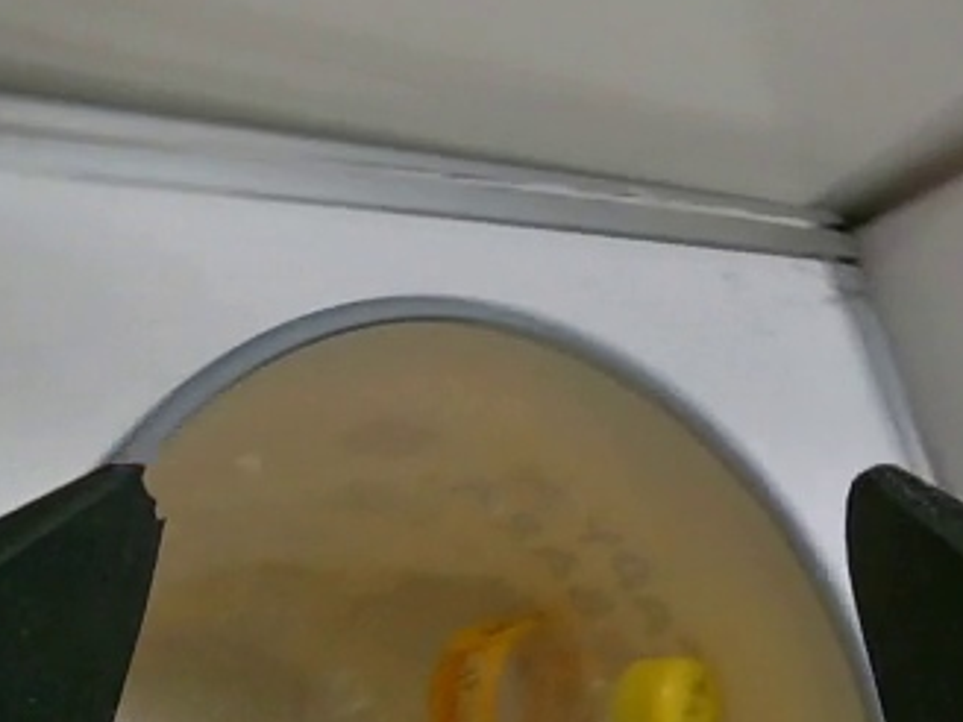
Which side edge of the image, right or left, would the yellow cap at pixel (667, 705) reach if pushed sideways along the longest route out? left
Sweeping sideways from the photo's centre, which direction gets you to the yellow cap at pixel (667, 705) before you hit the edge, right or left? right
